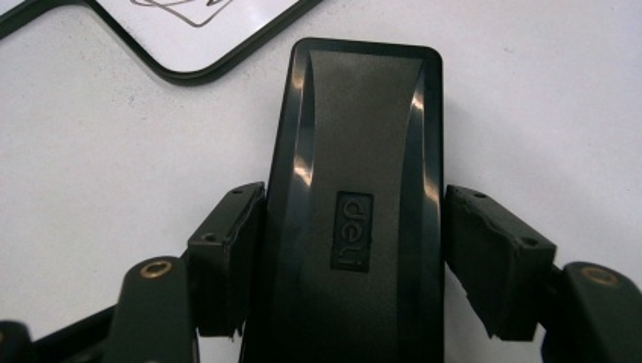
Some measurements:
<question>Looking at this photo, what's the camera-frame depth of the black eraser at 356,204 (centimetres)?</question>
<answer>It's roughly 8.1 cm from the lens.</answer>
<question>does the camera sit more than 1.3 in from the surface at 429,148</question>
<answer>Yes.</answer>
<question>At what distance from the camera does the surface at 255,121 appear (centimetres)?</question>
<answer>It's about 12.6 cm away.</answer>
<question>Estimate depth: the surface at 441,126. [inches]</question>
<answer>Roughly 3.4 in from the viewpoint.</answer>
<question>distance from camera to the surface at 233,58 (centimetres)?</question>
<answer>Approximately 13.1 cm.</answer>
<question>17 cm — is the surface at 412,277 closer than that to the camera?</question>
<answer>Yes.</answer>
